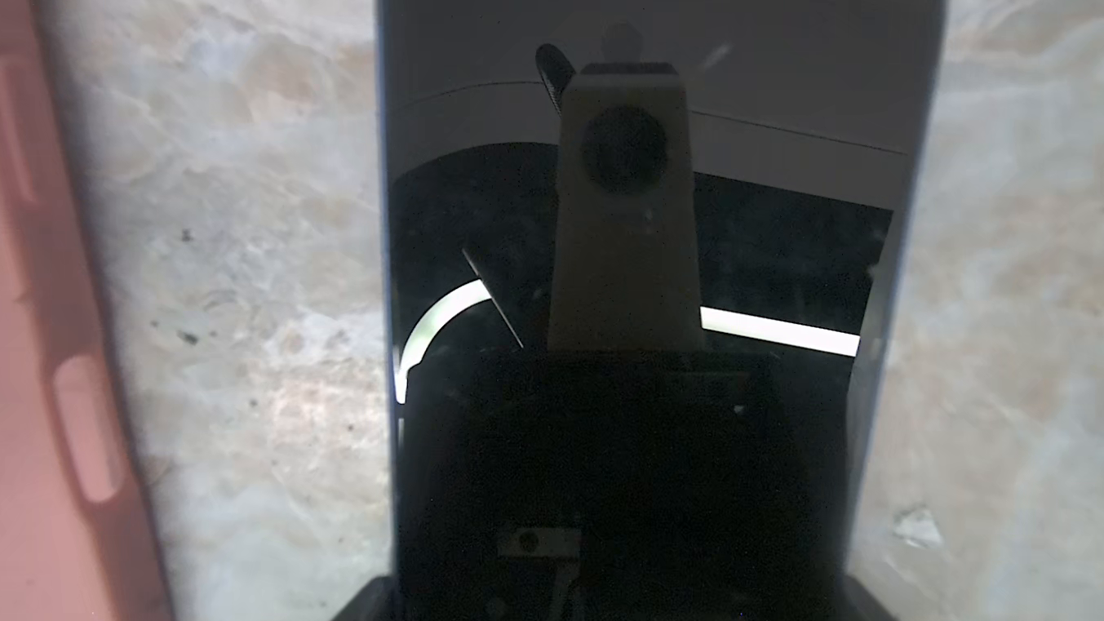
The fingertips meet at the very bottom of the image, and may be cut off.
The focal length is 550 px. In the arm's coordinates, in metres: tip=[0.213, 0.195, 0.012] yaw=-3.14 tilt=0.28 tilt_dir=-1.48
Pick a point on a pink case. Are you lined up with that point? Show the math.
Pink case: pixel (19, 596)
Spot straight below the gripper: (606, 607)
Gap right in the picture ≈ -0.106 m
Gap up in the picture ≈ -0.002 m
Picture right, in the arm's axes = (cos(yaw), sin(yaw)) = (cos(-3.14), sin(-3.14)) = (-1.000, -0.002)
Picture up, in the arm's axes = (-sin(yaw), cos(yaw)) = (0.002, -1.000)
Move = gap right × picture right + gap up × picture up = -0.106 × (-1.000, -0.002) + (-0.002) × (0.002, -1.000) = (0.106, 0.002) m
Target = tip + move = (0.213, 0.195) + (0.106, 0.002) = (0.319, 0.197) m
Length of the move = √(0.106² + 0.002²) = 0.106 m
Lined up (within 0.02 m)? 0.106 ≥ 0.02, so no
